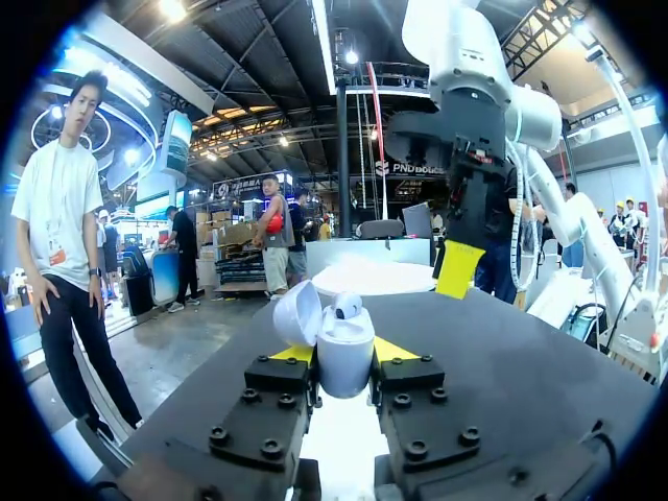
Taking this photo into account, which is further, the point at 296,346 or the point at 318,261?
the point at 318,261

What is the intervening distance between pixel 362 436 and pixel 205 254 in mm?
3567

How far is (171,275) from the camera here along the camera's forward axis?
2194 millimetres

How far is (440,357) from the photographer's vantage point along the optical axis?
290 millimetres

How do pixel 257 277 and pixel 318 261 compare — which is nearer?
pixel 318 261

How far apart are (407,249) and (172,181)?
11.360ft

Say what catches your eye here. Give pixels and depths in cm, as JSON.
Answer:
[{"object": "pale earbud case", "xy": [343, 336], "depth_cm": 8.9}]

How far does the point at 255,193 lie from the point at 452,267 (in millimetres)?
5753

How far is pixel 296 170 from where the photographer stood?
5757mm

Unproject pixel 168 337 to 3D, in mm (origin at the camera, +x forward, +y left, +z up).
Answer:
(1492, 1675, -786)

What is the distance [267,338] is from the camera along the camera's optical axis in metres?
0.386

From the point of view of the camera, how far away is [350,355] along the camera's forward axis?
0.280ft

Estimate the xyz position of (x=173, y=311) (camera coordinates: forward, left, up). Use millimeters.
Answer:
(2152, 2203, -728)

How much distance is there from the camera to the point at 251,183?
515.6 cm

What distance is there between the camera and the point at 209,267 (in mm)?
2946

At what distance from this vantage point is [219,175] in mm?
5366

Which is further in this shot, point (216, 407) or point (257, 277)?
point (257, 277)

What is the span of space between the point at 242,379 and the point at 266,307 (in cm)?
32.7
